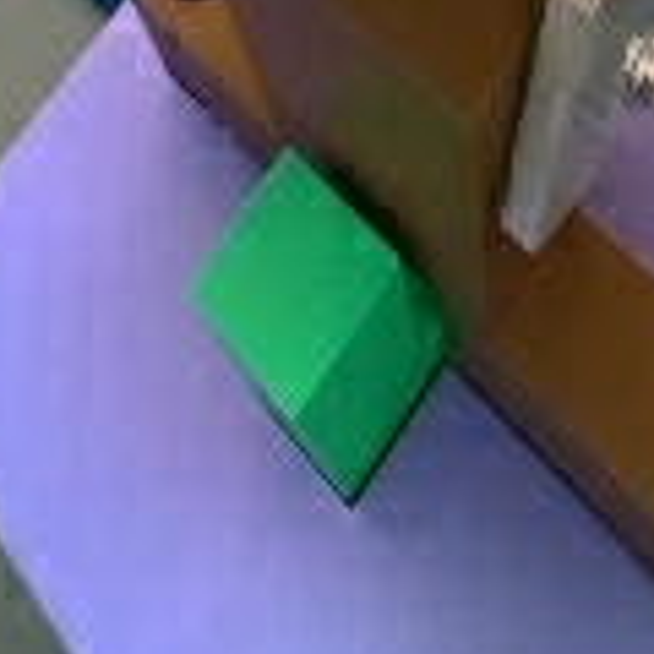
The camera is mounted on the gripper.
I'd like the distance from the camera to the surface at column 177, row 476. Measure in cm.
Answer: 21.5 cm
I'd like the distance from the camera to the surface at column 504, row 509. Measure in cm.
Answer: 19.8 cm
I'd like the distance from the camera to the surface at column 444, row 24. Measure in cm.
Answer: 12.0 cm
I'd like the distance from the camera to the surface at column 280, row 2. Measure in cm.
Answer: 14.3 cm
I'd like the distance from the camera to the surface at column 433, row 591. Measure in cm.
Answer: 19.7 cm
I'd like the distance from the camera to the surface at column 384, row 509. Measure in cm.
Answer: 20.4 cm
